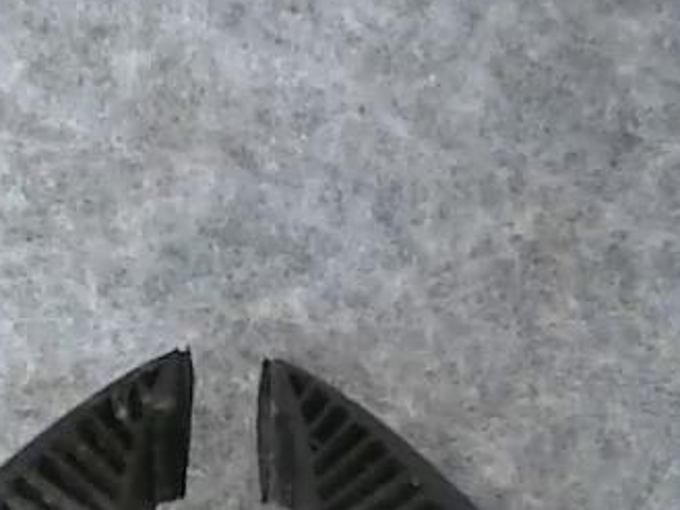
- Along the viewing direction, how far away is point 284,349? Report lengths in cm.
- 13.9 centimetres
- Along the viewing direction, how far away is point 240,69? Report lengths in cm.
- 14.1 centimetres
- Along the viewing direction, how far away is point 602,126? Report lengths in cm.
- 14.8 centimetres
